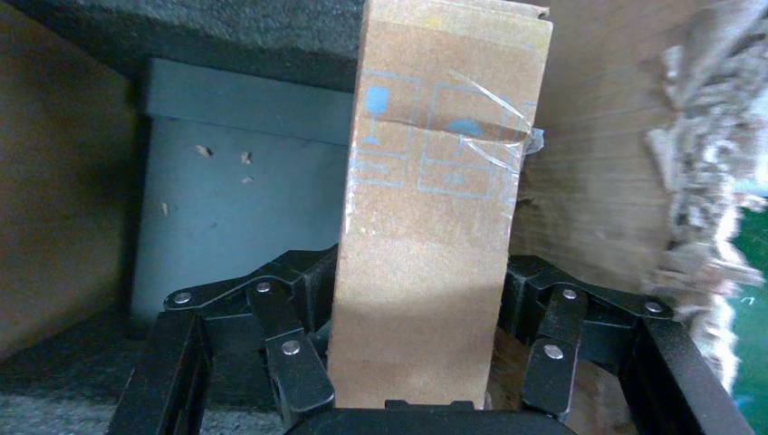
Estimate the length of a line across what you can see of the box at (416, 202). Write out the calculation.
True span ≈ 5.1 cm
Edges: (345, 195), (512, 213)
Apparent span = √((512 − 345)² + (213 − 195)²) = 168 px
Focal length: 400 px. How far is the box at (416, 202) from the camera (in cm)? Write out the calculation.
Distance from the camera = focal length × true span ÷ apparent span = 400 × 5.1 ÷ 168 = 12.1 cm
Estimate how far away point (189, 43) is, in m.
0.261
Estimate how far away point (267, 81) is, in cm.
31.0
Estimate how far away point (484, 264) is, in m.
0.122
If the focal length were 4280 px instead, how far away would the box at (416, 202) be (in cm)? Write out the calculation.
Distance from the camera = focal length × true span ÷ apparent span = 4280 × 5.1 ÷ 168 = 129.9 cm
